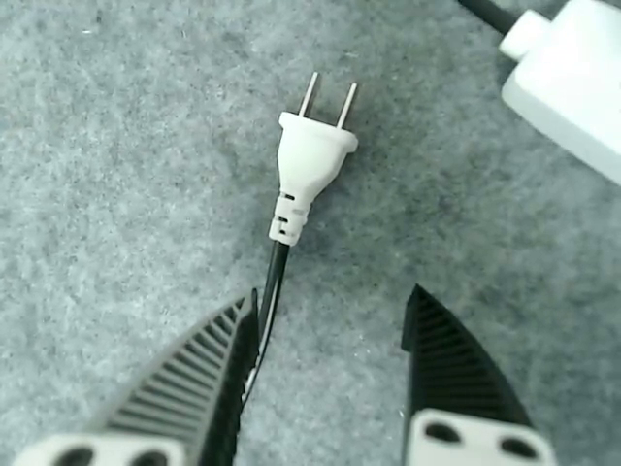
foreground pick, the white two-prong plug at column 312, row 161 vs the grey counter at column 107, row 146 = the white two-prong plug
more distant of the surface at column 150, row 206 / the surface at column 566, row 323 = the surface at column 150, row 206
excess range of the surface at column 191, row 121 relative to the surface at column 617, row 345 = 25 mm
